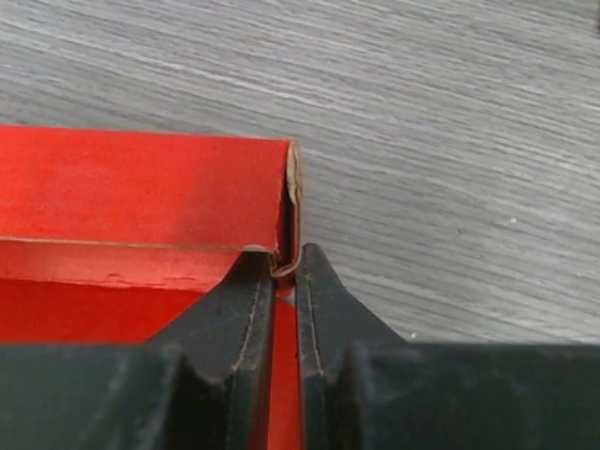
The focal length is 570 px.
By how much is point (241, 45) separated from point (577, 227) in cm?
12.7

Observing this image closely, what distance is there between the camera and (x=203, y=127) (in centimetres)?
19.0

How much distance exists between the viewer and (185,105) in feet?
0.627

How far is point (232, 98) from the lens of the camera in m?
0.191

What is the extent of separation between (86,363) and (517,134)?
17.9cm

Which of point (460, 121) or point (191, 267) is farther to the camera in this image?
point (460, 121)

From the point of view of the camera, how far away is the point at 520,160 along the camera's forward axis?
18.6 centimetres

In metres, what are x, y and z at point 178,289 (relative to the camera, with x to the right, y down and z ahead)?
(-0.036, 0.019, 0.172)

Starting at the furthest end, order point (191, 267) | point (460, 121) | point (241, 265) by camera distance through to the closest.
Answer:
point (460, 121), point (191, 267), point (241, 265)

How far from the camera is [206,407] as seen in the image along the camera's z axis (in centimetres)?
4.8

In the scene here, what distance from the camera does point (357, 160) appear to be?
187 mm

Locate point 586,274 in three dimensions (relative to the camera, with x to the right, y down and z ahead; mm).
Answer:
(90, 15, 181)

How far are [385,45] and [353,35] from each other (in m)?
0.012

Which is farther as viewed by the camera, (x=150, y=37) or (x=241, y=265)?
(x=150, y=37)

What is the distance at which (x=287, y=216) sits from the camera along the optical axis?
11.6 centimetres

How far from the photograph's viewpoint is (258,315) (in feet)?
0.328

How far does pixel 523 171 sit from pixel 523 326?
1.96 inches

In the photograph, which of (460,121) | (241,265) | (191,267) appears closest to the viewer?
(241,265)

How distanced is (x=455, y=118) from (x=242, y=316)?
12.3cm

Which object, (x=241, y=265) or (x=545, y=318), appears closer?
(x=241, y=265)

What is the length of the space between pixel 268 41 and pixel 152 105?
4.6cm

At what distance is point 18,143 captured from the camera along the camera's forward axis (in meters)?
0.104

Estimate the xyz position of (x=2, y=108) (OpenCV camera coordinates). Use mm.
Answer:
(-103, -40, 192)
